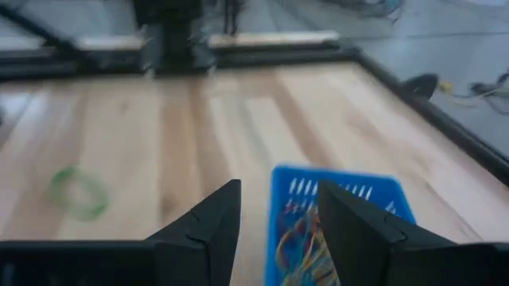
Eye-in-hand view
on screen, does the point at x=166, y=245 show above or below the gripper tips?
The point at x=166, y=245 appears below the gripper tips in the picture.
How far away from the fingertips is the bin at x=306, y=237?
Around 142 mm to the bin at x=306, y=237.
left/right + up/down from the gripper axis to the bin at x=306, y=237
Move the gripper 35 mm right and 103 mm down.
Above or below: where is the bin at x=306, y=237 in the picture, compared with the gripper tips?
The bin at x=306, y=237 appears below the gripper tips in the picture.
